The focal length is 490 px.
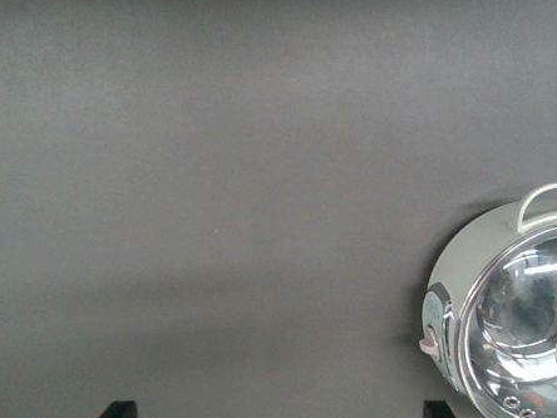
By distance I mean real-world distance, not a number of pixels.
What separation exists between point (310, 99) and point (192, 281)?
10.36 inches

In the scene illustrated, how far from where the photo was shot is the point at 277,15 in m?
0.555

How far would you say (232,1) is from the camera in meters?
0.555

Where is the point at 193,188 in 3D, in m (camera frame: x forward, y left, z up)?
(0.590, 0.100, 0.023)

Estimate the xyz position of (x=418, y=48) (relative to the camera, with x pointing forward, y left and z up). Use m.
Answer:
(0.552, -0.158, 0.180)

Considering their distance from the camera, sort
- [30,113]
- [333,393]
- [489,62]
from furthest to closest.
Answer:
[333,393] → [30,113] → [489,62]

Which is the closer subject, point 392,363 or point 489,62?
point 489,62

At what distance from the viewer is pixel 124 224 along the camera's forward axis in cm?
60.1

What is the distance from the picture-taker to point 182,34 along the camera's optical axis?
1.847 ft

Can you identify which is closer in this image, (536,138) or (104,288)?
(536,138)

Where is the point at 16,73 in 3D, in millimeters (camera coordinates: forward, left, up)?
(579, 298, 153)

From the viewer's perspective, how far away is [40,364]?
0.638 meters

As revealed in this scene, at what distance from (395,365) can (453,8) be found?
434mm

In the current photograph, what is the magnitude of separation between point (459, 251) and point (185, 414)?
415mm

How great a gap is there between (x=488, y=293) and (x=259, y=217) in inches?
11.45

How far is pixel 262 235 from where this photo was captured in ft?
1.952

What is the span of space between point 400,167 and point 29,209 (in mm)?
451

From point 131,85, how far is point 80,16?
89 millimetres

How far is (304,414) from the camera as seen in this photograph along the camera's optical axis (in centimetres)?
63.1

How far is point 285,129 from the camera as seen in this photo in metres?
0.573

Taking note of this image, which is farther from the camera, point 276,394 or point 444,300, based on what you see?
point 276,394

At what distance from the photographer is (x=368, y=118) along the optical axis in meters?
0.567

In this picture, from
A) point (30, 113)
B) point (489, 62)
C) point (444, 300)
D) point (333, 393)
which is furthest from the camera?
point (333, 393)
